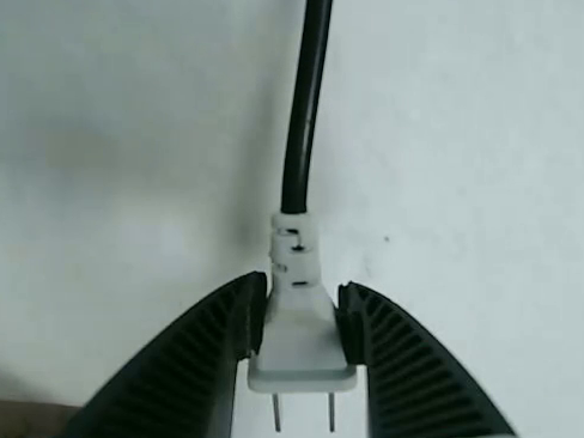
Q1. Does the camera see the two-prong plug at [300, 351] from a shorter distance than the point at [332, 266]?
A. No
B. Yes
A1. B.

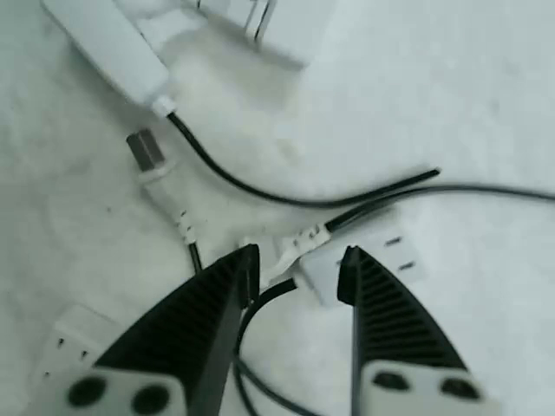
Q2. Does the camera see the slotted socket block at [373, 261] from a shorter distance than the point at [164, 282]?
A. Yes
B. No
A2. A.

